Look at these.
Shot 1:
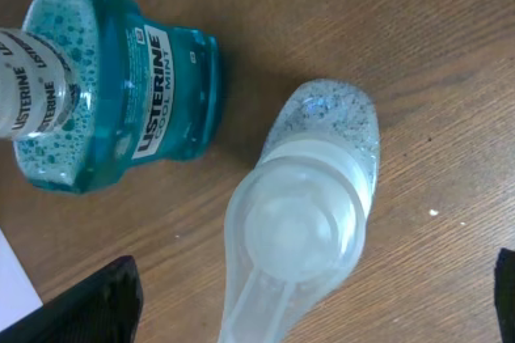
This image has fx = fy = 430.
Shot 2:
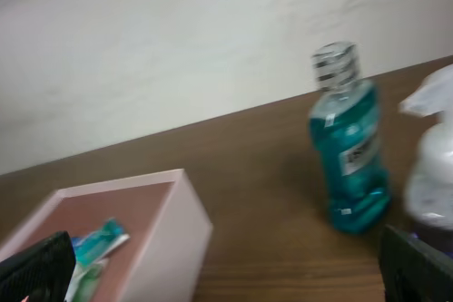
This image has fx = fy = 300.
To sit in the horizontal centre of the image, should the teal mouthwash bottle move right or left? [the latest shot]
left
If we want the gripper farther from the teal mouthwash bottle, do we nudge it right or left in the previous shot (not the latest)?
right
